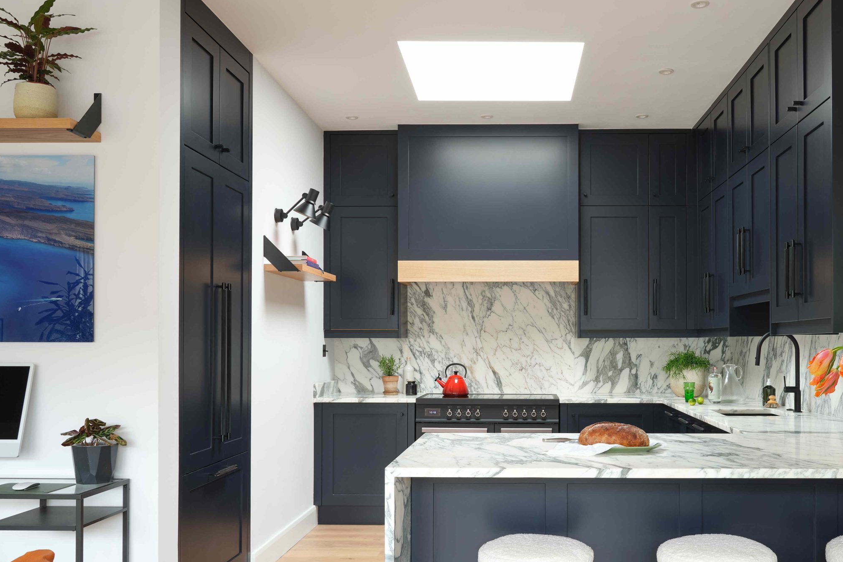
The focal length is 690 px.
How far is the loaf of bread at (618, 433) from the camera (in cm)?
235.7
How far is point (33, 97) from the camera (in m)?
2.54
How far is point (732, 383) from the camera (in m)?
4.57
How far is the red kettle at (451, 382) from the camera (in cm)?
494.5
